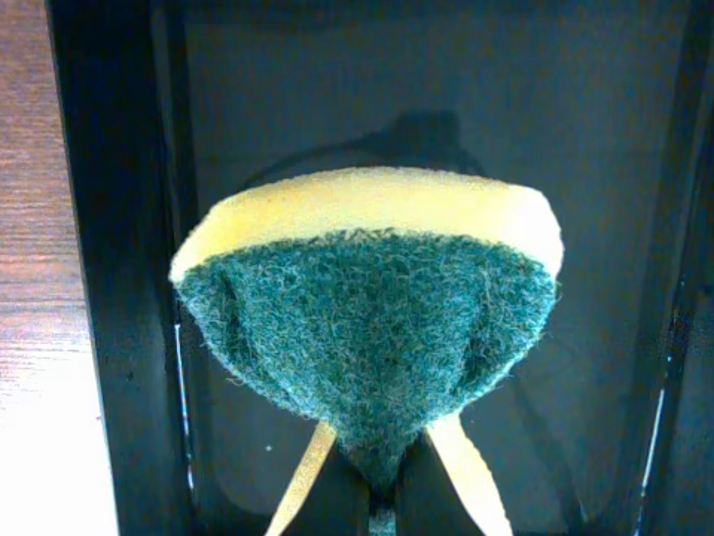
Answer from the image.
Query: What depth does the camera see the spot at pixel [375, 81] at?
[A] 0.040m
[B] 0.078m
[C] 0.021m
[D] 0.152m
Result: D
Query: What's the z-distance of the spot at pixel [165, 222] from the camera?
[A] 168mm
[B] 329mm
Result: A
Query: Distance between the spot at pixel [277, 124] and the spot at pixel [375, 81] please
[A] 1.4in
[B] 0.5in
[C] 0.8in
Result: A
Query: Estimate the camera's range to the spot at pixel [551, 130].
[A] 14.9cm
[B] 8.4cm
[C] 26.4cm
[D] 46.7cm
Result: A
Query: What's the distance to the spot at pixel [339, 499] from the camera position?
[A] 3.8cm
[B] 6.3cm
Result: B
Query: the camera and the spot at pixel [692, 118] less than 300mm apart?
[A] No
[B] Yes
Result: B
